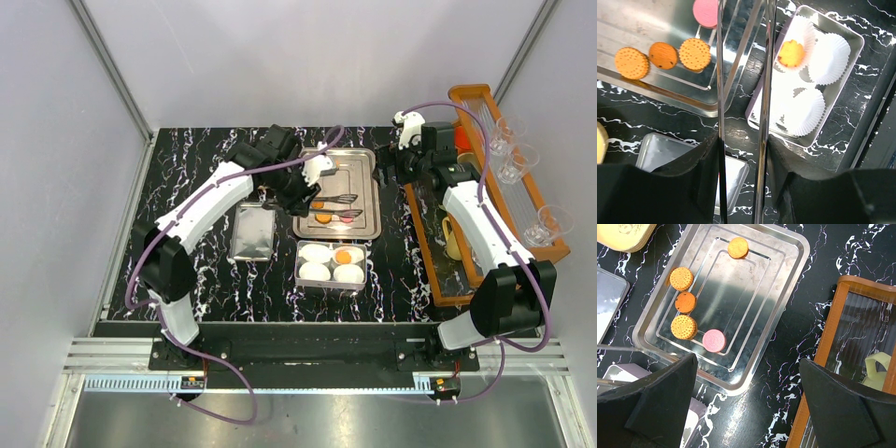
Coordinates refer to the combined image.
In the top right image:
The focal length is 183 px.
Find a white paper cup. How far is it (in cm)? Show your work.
Position in the image: (833, 51)
Edges: (820, 84), (838, 34)
Span in pixels = sqrt((838 - 820)**2 + (84 - 34)**2) = 53 px
Real span ~ 8.1 cm
Depth = focal length * real span / span in pixels = 183 * 8.1 / 53 = 28.0 cm
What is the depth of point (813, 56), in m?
0.29
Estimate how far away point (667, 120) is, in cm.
31.6
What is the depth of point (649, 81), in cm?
30.0
